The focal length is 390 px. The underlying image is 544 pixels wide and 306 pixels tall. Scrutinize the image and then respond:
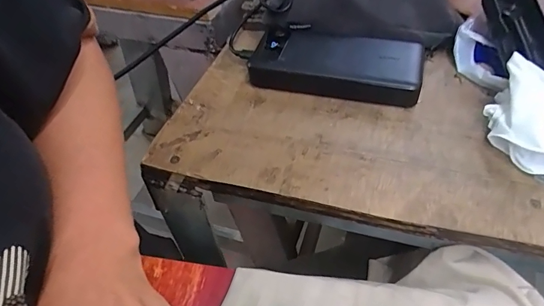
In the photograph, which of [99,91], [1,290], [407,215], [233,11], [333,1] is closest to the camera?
[1,290]

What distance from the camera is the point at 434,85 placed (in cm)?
36.7

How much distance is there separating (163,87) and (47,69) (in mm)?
975

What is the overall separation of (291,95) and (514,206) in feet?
0.673

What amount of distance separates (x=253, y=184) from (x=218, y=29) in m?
0.396

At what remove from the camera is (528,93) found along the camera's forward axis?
11.17 inches

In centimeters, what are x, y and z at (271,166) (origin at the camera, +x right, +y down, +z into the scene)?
(0.0, 1.0, 30.7)

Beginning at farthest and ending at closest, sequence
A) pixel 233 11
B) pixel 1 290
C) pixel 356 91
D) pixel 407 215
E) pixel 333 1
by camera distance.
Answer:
pixel 233 11, pixel 333 1, pixel 356 91, pixel 407 215, pixel 1 290

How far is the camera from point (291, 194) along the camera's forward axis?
286 millimetres

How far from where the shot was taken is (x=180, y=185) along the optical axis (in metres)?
0.321

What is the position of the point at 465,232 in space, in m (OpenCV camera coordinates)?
(0.130, 0.054, 0.252)

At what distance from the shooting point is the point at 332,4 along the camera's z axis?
1.268 ft

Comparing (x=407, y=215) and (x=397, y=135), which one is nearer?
(x=407, y=215)

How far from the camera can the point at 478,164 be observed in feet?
0.939

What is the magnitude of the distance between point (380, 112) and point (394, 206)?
102 mm

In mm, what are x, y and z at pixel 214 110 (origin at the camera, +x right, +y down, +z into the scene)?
(-51, -38, 360)

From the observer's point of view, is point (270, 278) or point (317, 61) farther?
point (317, 61)

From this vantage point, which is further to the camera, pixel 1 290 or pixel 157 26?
pixel 157 26

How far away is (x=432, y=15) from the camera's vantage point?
38.9 cm

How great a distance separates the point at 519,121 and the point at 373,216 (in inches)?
5.16

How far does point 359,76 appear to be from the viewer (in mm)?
339

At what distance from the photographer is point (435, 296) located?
25.6cm
